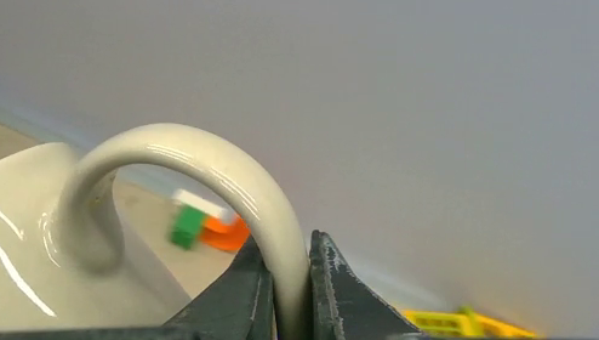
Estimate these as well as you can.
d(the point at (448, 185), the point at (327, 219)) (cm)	16
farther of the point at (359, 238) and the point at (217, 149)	point at (359, 238)
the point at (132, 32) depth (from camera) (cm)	58
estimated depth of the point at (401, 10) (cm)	49
